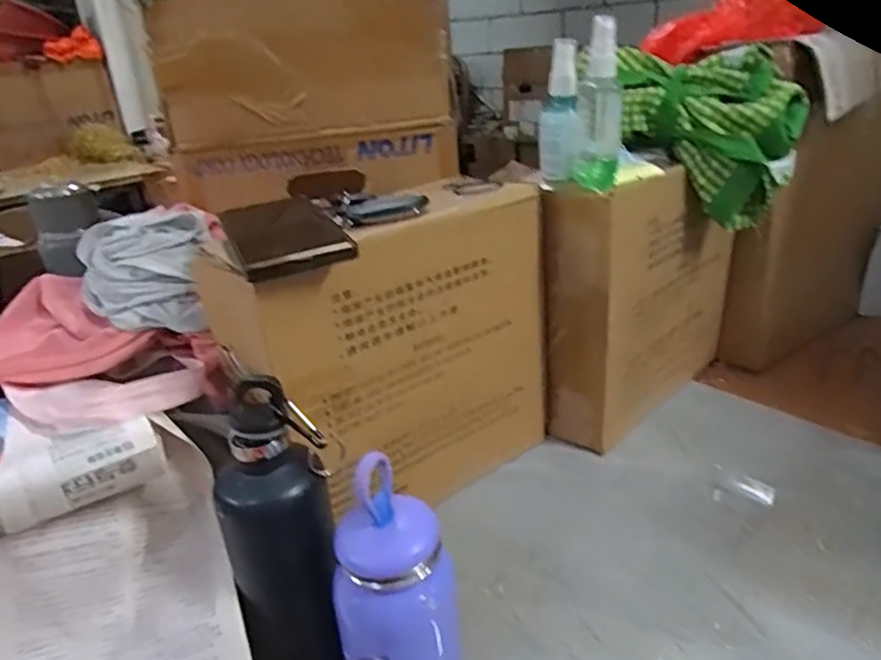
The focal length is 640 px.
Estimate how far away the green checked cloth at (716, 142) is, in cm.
63.0
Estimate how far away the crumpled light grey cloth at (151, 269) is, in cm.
55.7
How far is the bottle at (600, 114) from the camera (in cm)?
55.5
